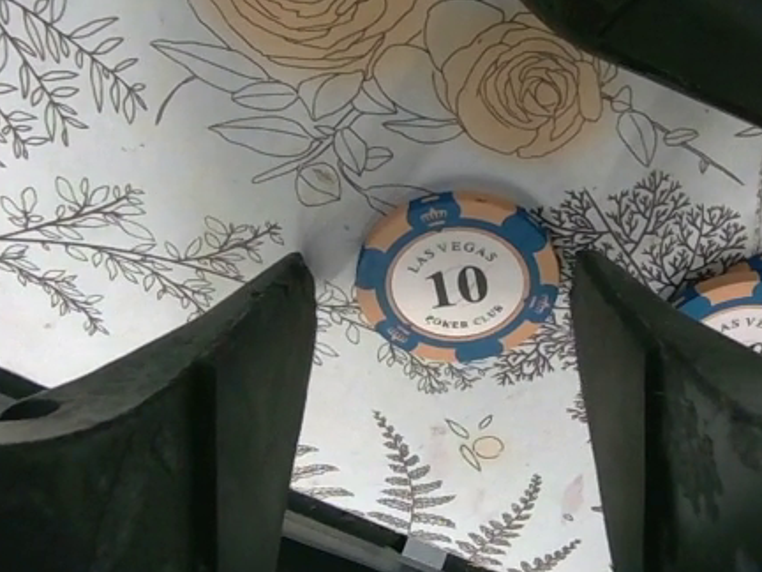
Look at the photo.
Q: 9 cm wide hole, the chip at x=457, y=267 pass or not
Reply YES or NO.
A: YES
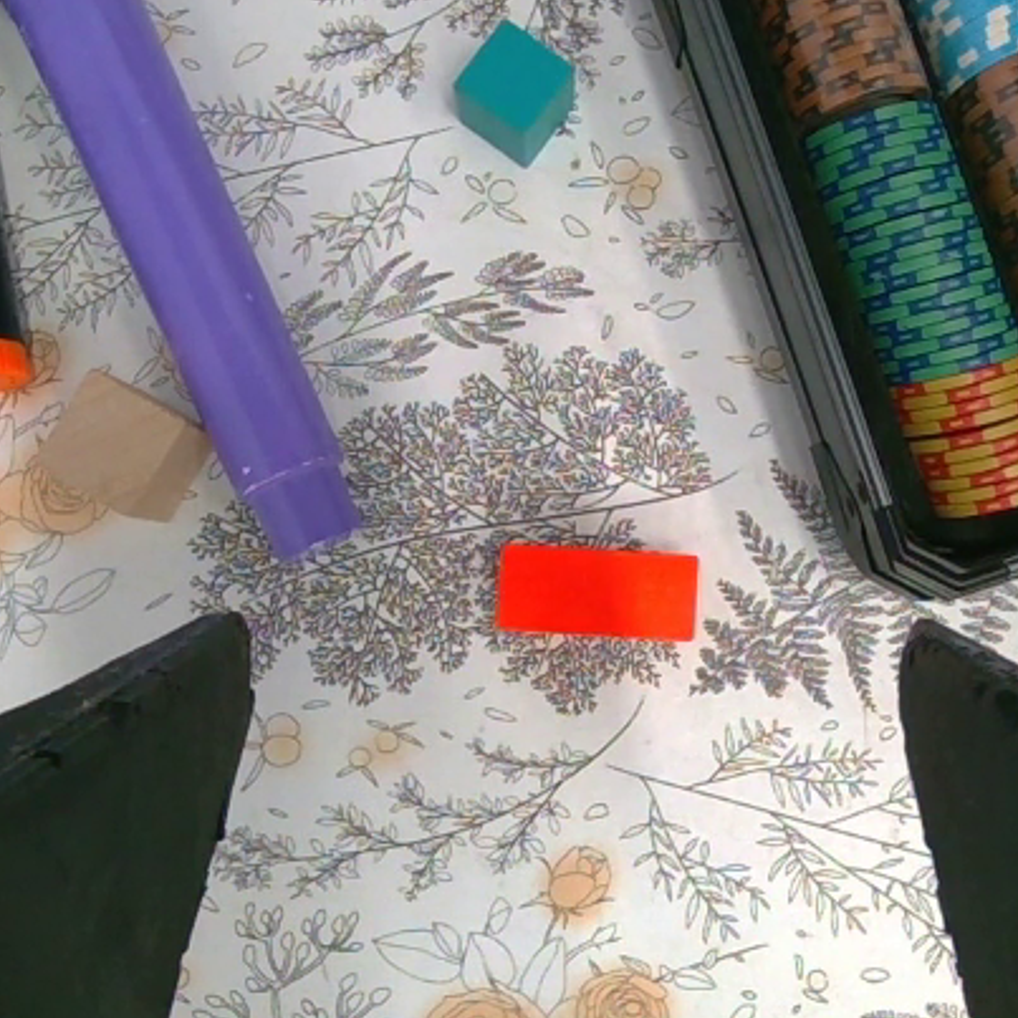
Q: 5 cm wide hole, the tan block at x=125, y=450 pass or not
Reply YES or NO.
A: YES
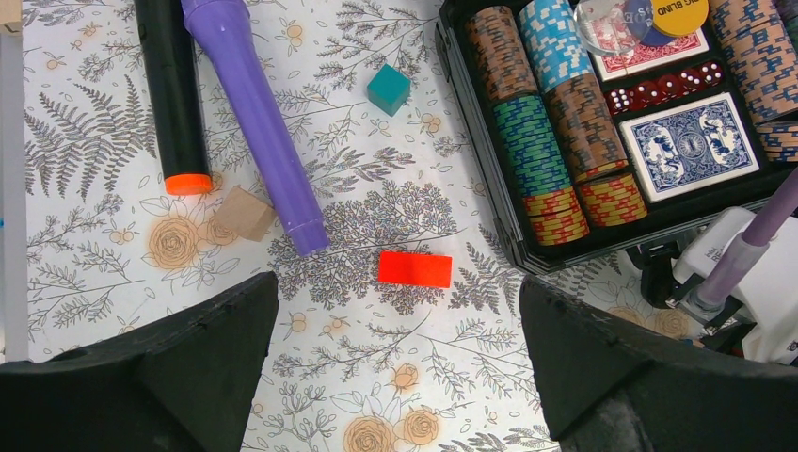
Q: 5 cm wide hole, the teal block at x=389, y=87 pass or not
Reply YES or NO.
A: YES
